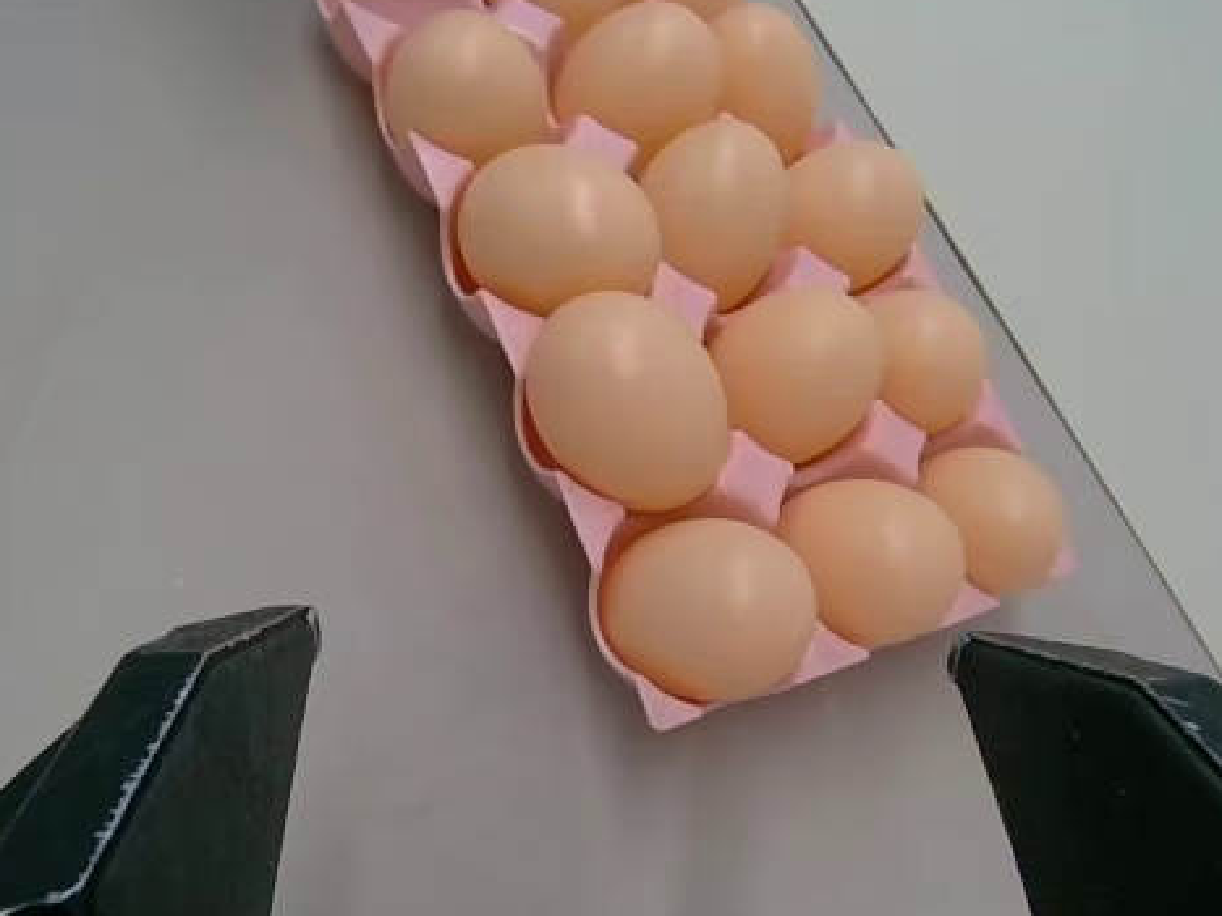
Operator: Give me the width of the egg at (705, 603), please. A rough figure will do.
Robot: 4 centimeters
